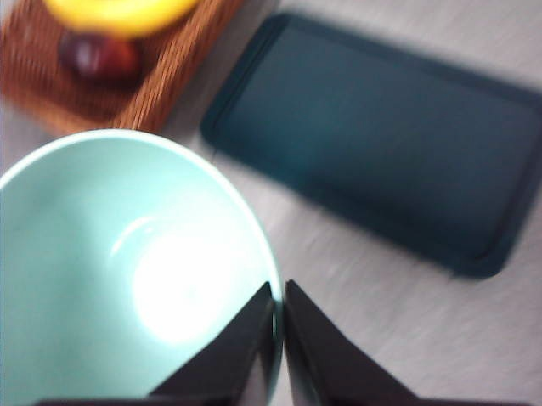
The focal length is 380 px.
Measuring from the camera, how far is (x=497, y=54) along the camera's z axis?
308 mm

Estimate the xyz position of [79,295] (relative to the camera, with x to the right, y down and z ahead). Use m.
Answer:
(-0.084, 0.040, 0.170)

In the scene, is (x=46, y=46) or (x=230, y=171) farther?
(x=46, y=46)

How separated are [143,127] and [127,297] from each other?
0.191 metres

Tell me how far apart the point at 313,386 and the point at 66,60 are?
1.142 ft

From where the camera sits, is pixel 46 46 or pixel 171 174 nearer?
pixel 171 174

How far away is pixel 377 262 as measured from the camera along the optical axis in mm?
286

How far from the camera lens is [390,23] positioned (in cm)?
33.8

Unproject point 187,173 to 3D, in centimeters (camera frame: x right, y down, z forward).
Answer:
(-3.2, -1.1, 14.5)

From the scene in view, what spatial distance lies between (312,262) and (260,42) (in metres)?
0.210

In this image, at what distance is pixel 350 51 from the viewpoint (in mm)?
336

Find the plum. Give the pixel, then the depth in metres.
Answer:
[99, 56], 0.324 metres

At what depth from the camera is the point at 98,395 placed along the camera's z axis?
15.6 centimetres

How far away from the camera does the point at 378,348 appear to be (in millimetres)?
270

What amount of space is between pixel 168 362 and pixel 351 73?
269 mm

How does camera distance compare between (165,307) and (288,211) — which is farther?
(288,211)

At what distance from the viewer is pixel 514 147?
28.3cm

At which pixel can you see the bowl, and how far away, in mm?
[127,271], 175 mm

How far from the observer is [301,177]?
0.314 meters
